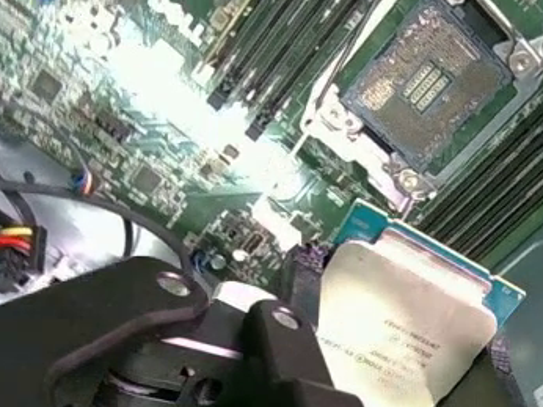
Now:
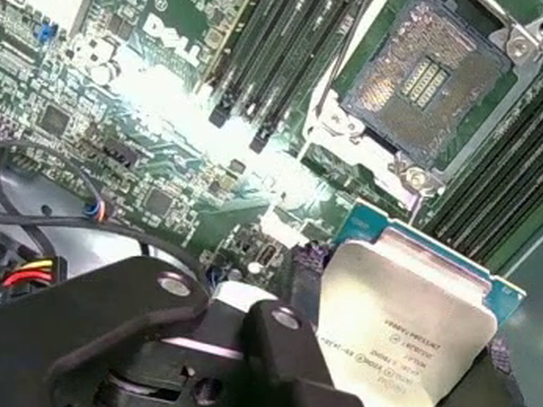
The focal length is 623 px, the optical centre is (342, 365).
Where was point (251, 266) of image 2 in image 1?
[236, 253]
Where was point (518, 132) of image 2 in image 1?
[513, 145]
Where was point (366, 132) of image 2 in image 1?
[363, 130]
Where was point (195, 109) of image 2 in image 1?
[194, 89]
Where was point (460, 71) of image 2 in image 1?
[462, 79]
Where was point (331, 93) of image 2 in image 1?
[333, 87]
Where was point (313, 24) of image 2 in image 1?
[320, 16]
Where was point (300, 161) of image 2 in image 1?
[295, 152]
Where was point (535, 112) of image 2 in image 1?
[531, 127]
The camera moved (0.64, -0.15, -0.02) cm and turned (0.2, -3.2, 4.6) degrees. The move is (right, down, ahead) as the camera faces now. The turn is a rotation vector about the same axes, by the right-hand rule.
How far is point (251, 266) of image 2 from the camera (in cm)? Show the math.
Match in image 1: (236, 253)
Lens distortion: small
Without the rotation = (236, 253) rotated by (-0.2, 3.2, -4.6) degrees = (263, 264)
Parallax in x = 263 − 251 = 12 px
Pixels from centre = 263 − 342 = -79 px
Depth = (focal length × move right − pixels from centre × move ahead) / parallax = (623 × 0.64 − (-79) × (-0.02)) / 12 = (398.72 − 1.58) / 12 = 397.14 / 12 = 33.1 cm
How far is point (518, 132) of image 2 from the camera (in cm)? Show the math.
Match in image 1: (513, 145)
Lens distortion: small
Without the rotation = (513, 145) rotated by (-0.2, 3.2, -4.6) degrees = (532, 129)
Parallax in x = 532 − 518 = 14 px
Pixels from centre = 532 − 342 = 190 px
Depth = (focal length × move right − pixels from centre × move ahead) / parallax = (623 × 0.64 − 190 × (-0.02)) / 14 = (398.72 − (-3.8)) / 14 = 402.52 / 14 = 28.8 cm
